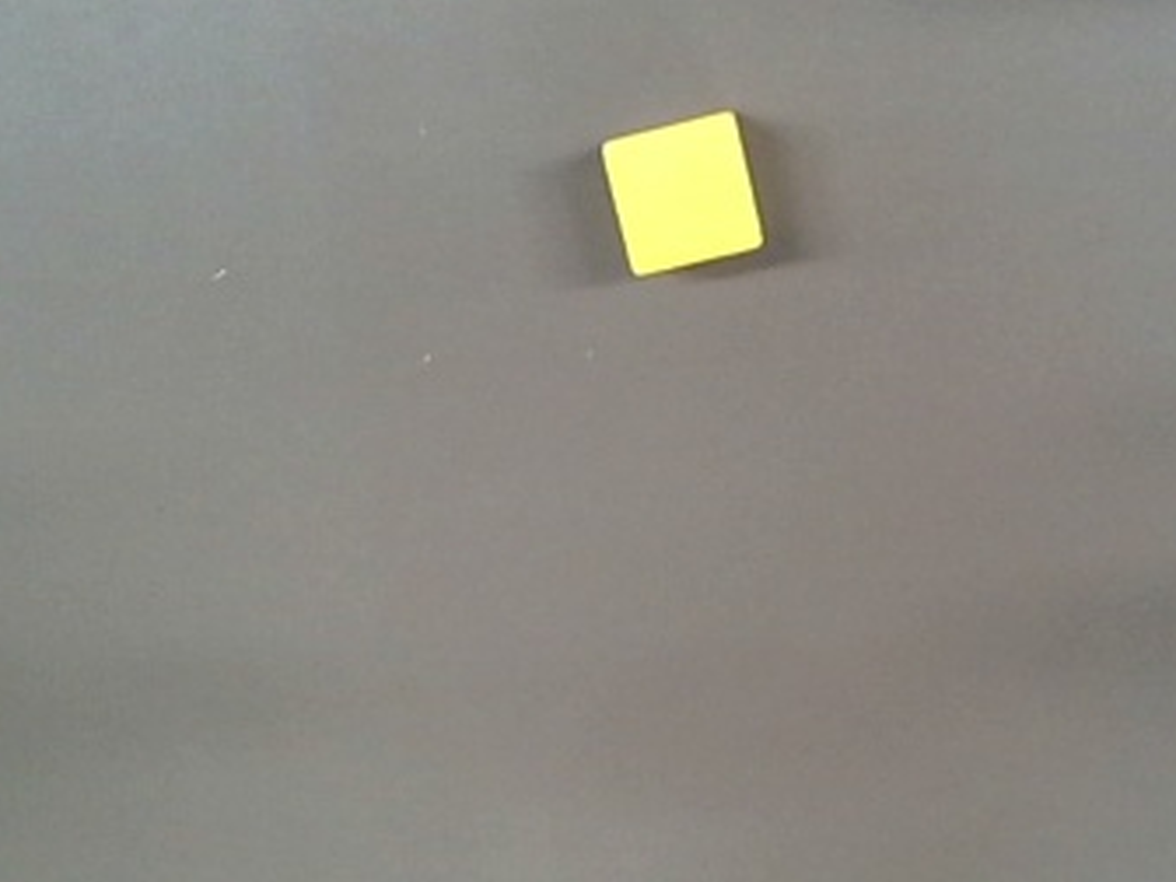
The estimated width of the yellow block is 2.0 inches.
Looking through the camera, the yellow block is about 19.4 inches away.
